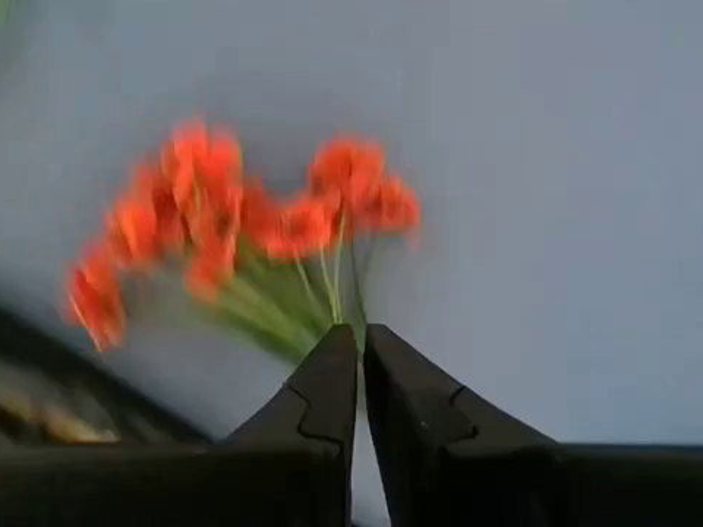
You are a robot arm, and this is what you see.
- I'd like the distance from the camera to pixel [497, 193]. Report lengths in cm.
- 22.5 cm
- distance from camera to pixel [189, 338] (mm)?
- 237 mm
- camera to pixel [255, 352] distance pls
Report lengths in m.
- 0.240 m
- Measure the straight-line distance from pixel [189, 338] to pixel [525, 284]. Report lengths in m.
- 0.169 m
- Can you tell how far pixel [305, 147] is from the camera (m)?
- 0.216 m
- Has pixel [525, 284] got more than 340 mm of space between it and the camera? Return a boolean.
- false
